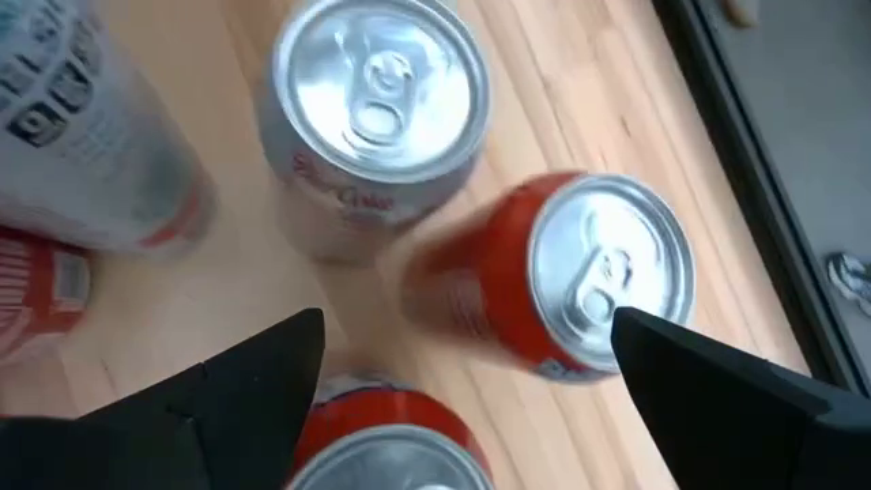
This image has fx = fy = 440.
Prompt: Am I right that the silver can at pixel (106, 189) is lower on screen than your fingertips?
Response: Nope.

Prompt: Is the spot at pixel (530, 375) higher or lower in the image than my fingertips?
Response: The spot at pixel (530, 375) is lower in the image.

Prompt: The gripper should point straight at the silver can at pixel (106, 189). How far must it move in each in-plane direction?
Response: Slide 9.4 cm left and 3.0 cm up.

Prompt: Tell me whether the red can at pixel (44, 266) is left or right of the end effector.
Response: Left, that's it.

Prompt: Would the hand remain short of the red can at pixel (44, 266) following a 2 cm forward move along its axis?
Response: Yep.

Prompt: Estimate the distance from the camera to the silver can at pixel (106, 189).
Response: It's 11.2 cm away.

